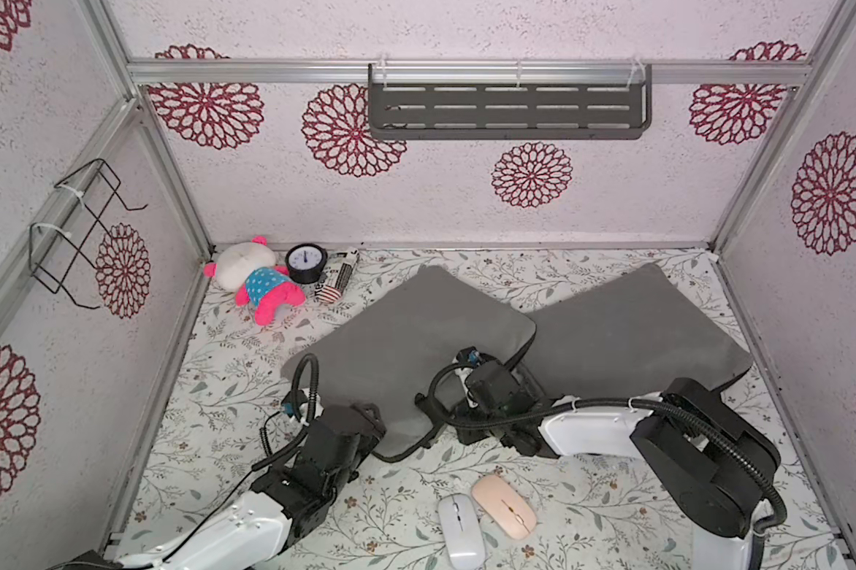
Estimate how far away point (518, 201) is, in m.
1.201
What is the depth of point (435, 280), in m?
1.162
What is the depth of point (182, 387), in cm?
101.0
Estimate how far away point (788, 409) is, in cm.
103.3
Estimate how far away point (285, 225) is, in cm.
123.7
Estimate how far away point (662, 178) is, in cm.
115.4
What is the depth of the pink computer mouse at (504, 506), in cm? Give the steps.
Physical size: about 12.1 cm
Opposite edges: (478, 476), (530, 536)
Size in pixels = sqrt((530 - 478)^2 + (536 - 476)^2) = 79 px
Focal length: about 540 px
Distance from the camera = focal length * physical size / size in pixels = 540 * 12.1 / 79 = 82.7 cm
